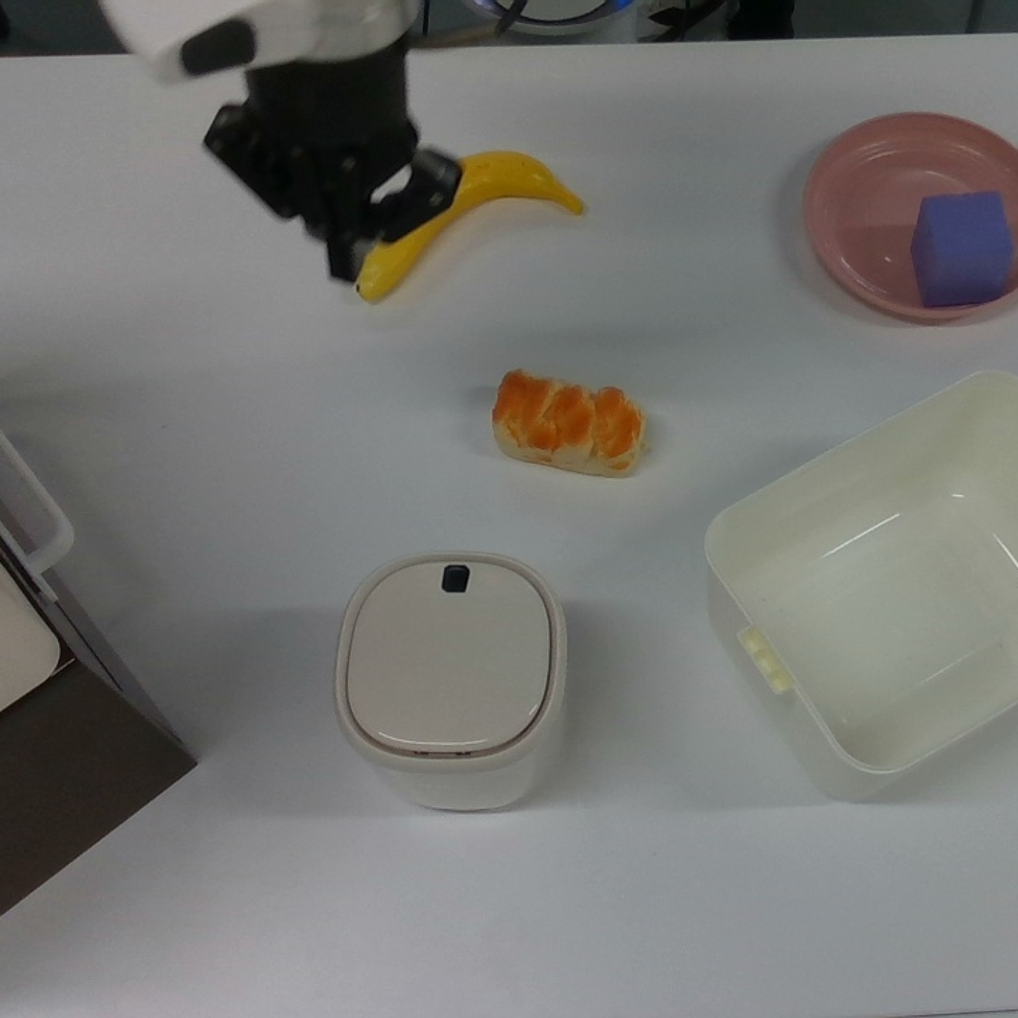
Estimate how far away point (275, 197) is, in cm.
64.6
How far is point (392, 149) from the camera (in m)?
0.603
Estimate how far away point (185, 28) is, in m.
0.486
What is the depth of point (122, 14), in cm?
49.2
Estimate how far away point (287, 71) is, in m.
0.538
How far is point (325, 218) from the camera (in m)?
0.653
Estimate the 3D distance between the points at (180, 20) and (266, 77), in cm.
6.1
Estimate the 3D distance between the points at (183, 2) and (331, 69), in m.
0.068
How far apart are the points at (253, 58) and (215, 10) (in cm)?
2.7
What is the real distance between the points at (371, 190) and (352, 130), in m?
0.061
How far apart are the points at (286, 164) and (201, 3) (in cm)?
12.7
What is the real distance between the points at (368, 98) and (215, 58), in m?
0.075
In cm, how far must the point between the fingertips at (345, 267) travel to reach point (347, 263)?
2.2
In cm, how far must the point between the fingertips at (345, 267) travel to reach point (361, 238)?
4.0
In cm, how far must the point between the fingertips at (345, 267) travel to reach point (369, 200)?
5.4
